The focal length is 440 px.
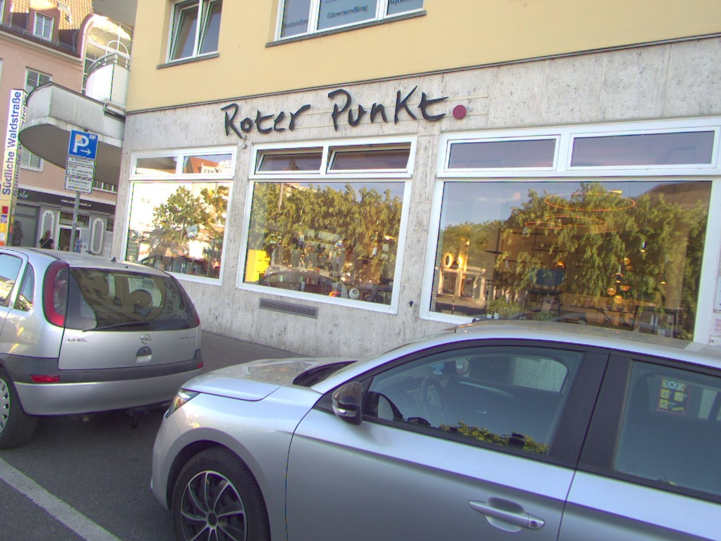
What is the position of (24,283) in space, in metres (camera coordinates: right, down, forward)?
(-2.52, 0.09, 3.23)

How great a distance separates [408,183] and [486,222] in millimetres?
5421

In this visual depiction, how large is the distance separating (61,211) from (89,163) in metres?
20.3

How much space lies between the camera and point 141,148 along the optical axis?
31.9 feet

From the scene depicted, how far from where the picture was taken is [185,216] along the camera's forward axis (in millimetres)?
11354

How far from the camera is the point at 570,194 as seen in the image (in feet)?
20.6

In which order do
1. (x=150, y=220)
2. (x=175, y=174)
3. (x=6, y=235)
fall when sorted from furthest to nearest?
(x=6, y=235), (x=150, y=220), (x=175, y=174)

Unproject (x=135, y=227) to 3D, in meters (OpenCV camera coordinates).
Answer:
(-5.18, -0.95, 10.04)

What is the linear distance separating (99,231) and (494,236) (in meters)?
22.9

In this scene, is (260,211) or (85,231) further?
(85,231)

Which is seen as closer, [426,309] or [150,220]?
[426,309]

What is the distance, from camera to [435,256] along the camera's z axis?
6466mm

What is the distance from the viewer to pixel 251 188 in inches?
323

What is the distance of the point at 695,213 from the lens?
721cm

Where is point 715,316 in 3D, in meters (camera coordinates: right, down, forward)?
(3.80, 0.48, 4.93)

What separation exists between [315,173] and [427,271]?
258 cm

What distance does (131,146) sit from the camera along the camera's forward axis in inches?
390

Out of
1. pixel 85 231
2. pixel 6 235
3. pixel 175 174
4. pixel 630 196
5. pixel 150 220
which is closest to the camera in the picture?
pixel 630 196

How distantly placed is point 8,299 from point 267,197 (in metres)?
5.52

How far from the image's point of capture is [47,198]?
23.3 metres

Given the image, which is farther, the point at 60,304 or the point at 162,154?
the point at 162,154

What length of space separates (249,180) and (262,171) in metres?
0.34

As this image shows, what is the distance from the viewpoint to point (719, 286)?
491cm
